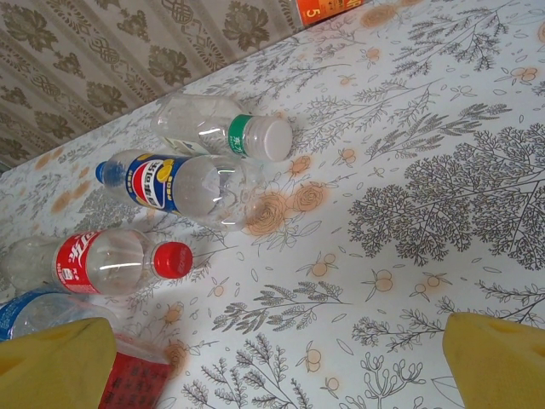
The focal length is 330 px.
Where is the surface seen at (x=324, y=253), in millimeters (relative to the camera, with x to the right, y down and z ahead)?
(37, 37, 252)

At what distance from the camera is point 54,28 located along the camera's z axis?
0.473 meters

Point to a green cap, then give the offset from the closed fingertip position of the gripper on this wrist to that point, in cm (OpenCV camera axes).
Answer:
[222, 128], offset (-5.0, -10.7, 22.0)

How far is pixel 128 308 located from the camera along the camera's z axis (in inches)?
12.45

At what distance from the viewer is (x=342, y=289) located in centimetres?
23.1

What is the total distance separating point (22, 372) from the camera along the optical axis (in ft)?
0.206

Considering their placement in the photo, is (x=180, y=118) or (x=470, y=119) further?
(x=180, y=118)

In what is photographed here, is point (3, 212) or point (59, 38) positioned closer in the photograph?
point (59, 38)

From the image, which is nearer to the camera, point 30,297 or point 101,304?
point 30,297

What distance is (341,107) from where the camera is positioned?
0.325 m

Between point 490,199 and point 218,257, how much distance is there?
215 millimetres

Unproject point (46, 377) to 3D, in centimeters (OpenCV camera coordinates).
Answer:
(-4.7, 3.6, 6.8)

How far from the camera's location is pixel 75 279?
29.1cm

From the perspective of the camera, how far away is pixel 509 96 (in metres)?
0.248

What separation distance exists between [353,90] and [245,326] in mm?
242

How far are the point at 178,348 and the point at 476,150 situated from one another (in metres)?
0.274

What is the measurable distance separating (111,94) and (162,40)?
5.90 inches

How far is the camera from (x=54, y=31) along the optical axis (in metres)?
0.475
